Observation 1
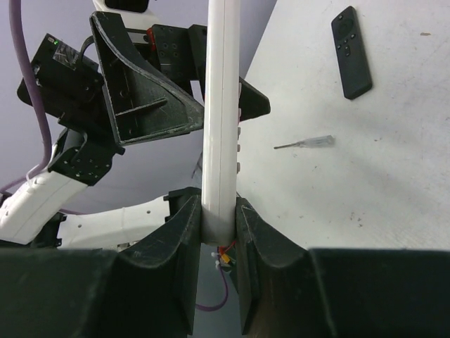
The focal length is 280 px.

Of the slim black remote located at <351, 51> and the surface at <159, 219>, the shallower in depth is the slim black remote located at <351, 51>.
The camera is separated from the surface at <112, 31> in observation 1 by 0.203 metres.
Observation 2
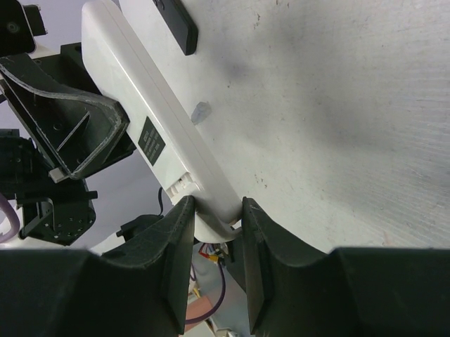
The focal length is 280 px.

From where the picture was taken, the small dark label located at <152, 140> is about 0.147 metres away.
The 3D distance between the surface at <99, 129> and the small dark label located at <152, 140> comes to 0.050 metres.
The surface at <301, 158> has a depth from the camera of 0.216 metres.
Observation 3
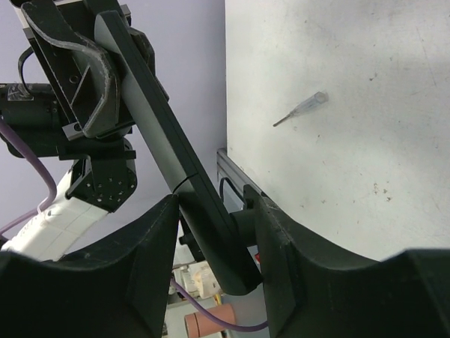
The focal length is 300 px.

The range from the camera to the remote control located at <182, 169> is 0.130 metres.
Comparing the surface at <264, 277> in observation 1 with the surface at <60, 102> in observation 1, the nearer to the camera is the surface at <264, 277> in observation 1.
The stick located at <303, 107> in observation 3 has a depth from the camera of 0.357 metres.
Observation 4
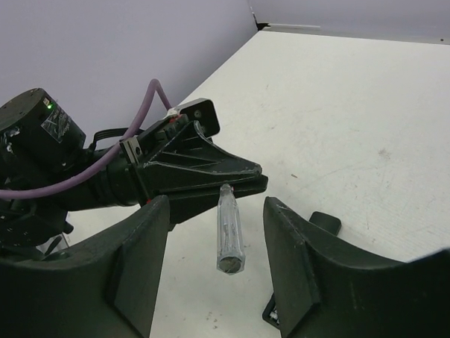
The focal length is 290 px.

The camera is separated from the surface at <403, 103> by 0.460 metres.
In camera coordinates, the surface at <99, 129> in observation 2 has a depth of 0.175 metres.
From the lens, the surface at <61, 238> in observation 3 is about 0.359 metres away.
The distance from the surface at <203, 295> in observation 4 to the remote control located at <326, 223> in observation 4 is 0.186 metres.
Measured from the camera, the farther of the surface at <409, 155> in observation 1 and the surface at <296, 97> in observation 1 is the surface at <296, 97> in observation 1.
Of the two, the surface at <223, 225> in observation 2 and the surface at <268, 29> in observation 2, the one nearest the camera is the surface at <223, 225> in observation 2.
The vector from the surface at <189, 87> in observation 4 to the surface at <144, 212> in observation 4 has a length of 0.732 metres.
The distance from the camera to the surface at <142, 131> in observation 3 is 0.152 metres.
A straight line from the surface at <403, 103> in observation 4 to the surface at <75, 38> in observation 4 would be 0.624 metres long.
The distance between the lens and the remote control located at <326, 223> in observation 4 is 0.370 metres.
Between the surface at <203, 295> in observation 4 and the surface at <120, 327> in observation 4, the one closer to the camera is the surface at <120, 327> in observation 4.
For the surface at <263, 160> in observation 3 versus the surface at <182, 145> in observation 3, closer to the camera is the surface at <182, 145> in observation 3.
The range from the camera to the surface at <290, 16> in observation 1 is 0.568 metres.
